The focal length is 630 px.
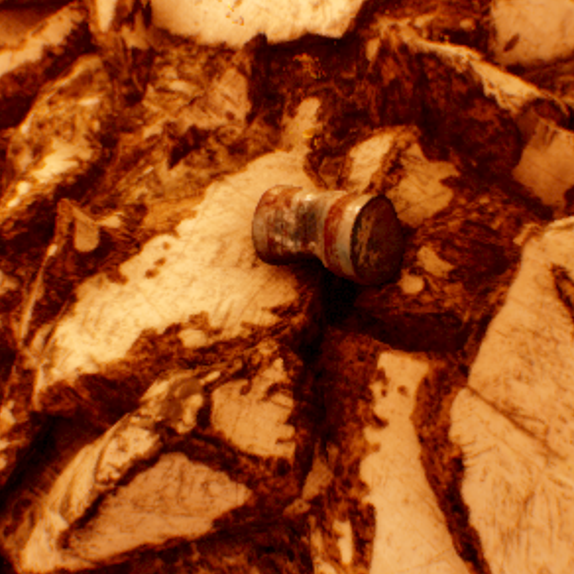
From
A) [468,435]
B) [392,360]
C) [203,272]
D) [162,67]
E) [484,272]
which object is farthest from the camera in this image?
[162,67]

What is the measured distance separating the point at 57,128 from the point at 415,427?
13.6 feet

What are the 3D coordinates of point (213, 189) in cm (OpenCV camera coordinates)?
(-58, -78, 505)

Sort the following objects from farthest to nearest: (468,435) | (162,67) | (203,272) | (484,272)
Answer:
(162,67) → (203,272) → (484,272) → (468,435)

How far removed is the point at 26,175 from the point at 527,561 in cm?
446

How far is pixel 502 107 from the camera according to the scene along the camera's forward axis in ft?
13.5

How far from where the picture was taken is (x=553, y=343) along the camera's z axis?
2677mm

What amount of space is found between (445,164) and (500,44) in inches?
49.0

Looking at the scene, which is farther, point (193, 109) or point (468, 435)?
point (193, 109)

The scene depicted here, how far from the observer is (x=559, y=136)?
4082 millimetres

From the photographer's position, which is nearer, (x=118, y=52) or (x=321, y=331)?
(x=321, y=331)

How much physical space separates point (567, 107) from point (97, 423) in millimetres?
3860

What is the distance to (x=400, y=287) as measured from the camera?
387cm

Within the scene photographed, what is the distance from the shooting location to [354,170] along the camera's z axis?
4.34 metres

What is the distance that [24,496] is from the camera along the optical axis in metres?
4.56

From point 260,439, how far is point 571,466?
5.40ft

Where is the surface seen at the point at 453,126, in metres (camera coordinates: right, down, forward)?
(1.19, -1.14, 4.42)

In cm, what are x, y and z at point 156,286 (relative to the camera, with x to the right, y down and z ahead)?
(-88, -1, 433)

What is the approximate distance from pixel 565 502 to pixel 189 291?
258 cm

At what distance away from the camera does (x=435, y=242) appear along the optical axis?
3.96m

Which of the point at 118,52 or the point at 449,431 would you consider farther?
the point at 118,52

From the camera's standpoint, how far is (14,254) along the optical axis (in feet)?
15.3

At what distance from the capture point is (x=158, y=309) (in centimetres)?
414
